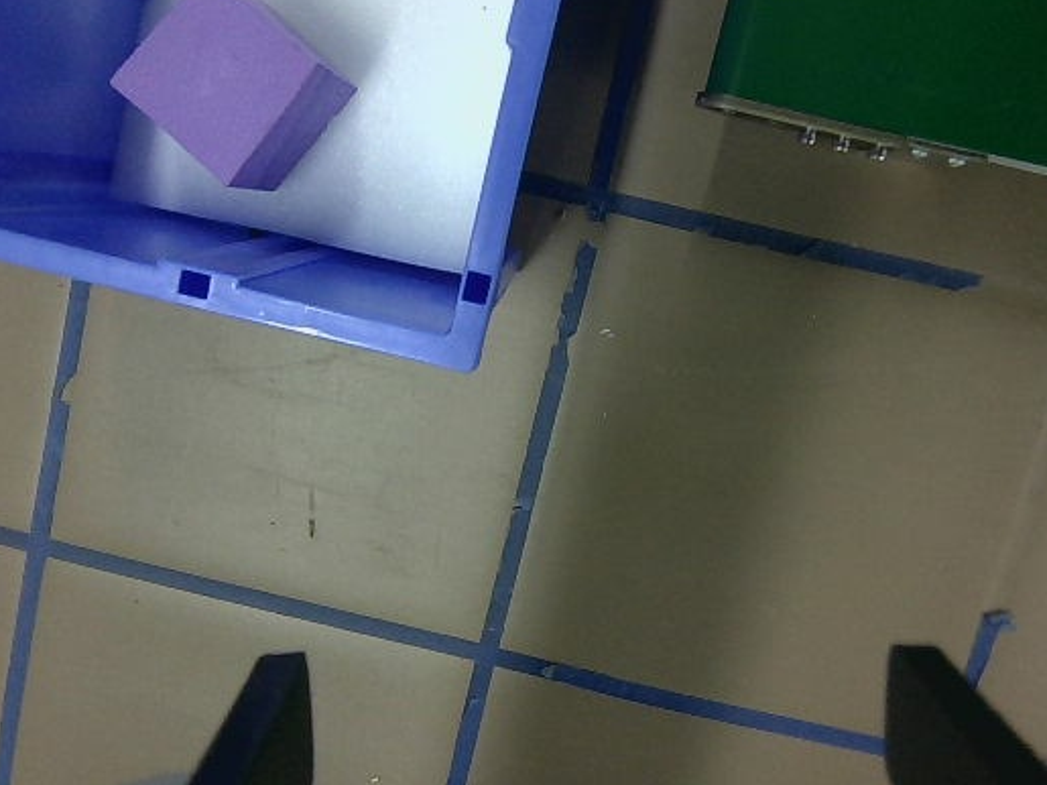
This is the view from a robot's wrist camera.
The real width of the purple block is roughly 7.5 centimeters.
